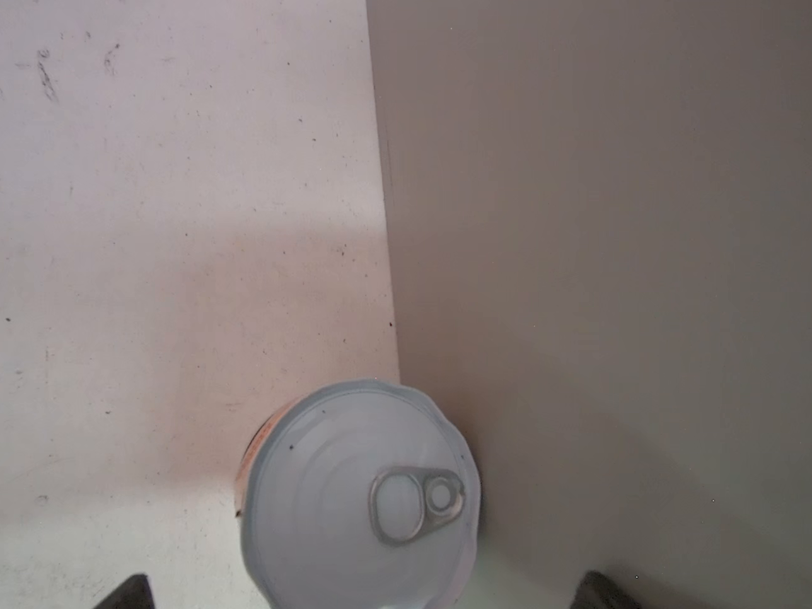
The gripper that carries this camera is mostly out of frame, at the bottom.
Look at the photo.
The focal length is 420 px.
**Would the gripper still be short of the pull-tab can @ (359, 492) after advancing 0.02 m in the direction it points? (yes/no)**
Yes

